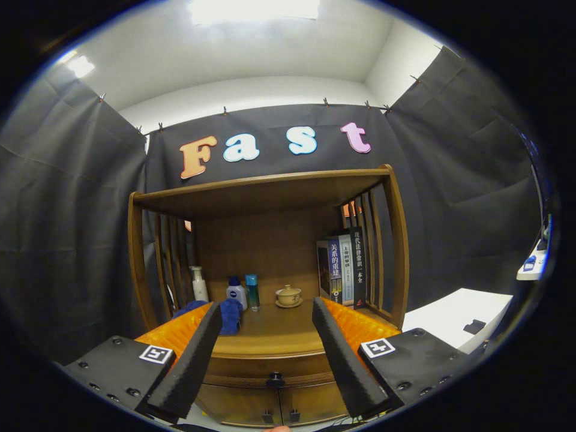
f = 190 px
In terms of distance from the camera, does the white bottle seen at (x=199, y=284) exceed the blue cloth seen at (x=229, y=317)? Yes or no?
yes
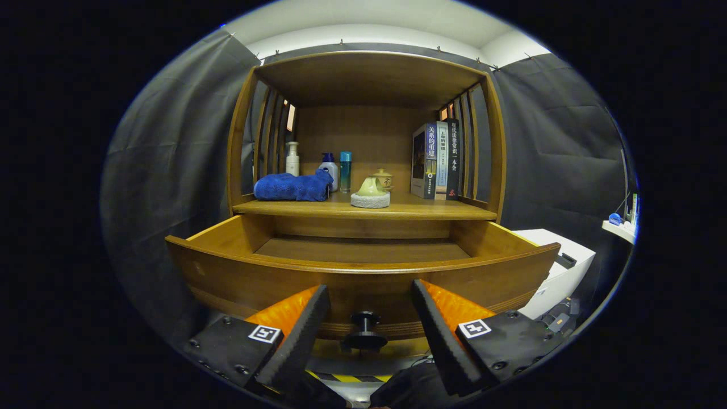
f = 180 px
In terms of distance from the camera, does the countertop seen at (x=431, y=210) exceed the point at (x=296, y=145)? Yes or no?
no
